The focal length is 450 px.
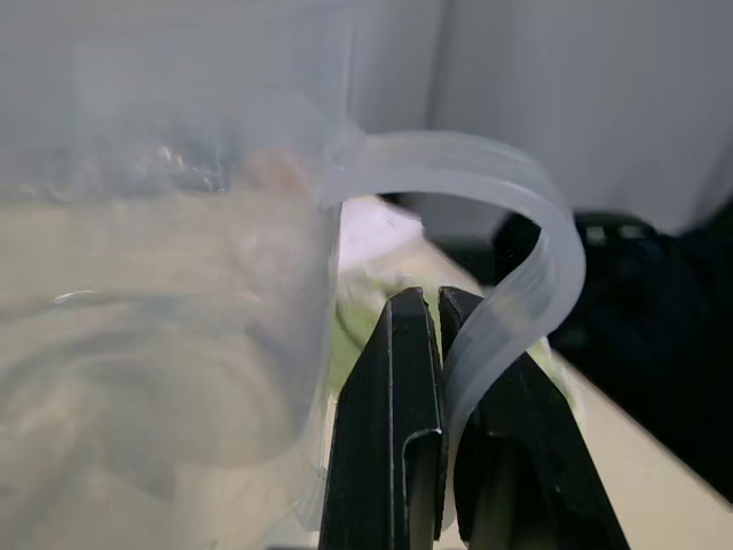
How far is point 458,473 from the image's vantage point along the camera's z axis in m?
0.065

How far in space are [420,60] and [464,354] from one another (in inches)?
35.33

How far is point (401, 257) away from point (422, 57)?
0.595 meters

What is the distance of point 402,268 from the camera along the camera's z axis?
39.3 cm

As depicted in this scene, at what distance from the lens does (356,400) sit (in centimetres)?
6.4

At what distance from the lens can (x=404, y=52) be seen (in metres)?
0.845

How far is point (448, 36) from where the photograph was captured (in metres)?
0.809

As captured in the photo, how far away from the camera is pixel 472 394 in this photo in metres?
0.063

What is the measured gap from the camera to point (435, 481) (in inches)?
2.30

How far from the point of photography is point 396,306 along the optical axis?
0.080 m

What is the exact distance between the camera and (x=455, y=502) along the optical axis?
71 millimetres

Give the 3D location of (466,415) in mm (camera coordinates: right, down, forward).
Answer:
(15, 20, 62)

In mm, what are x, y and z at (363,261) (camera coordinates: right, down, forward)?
(2, -8, 364)

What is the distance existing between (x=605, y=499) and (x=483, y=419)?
1.8 centimetres

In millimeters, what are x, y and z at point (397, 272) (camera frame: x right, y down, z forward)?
(31, 0, 385)
